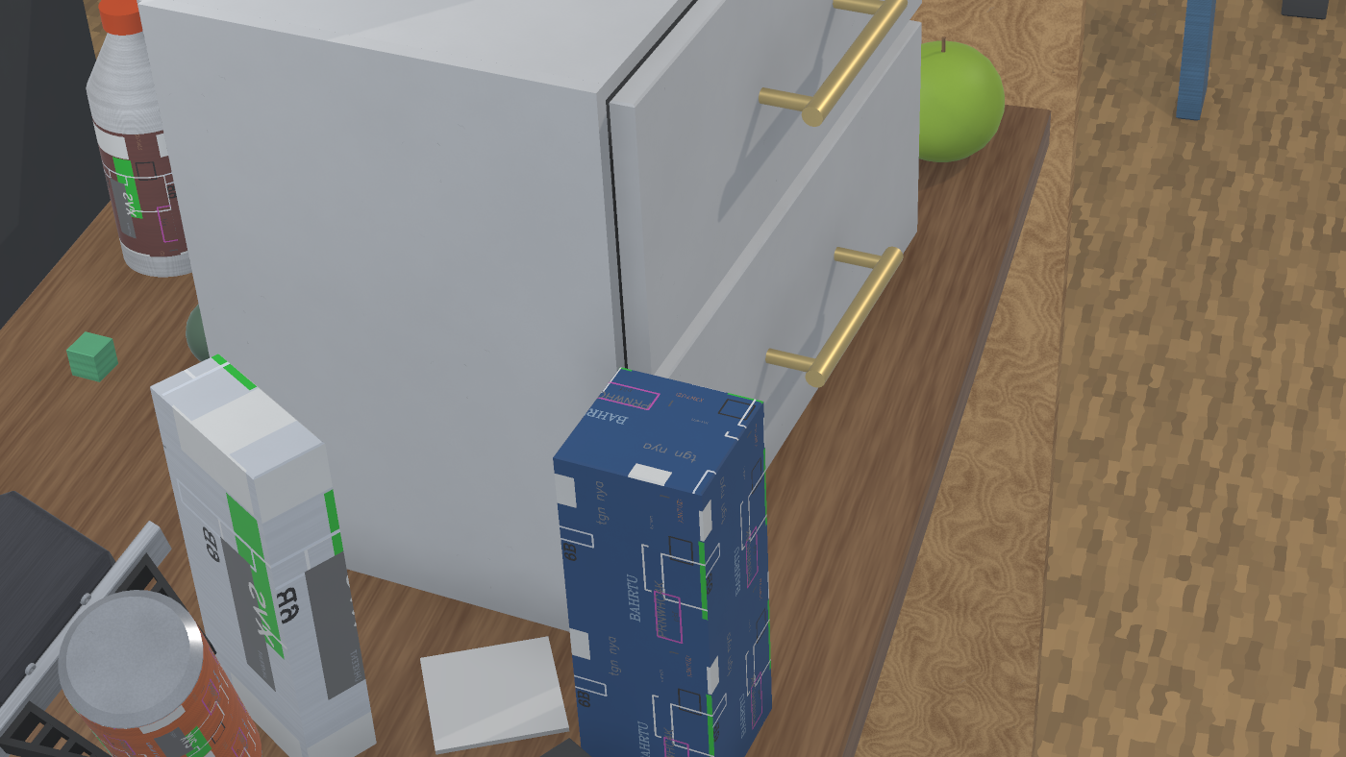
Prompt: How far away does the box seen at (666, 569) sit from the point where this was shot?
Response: around 1039 millimeters

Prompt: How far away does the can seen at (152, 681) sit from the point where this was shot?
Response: around 871 millimeters

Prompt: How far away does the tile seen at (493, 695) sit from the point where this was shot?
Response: around 1181 millimeters

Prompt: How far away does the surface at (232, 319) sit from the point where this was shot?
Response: around 1185 millimeters

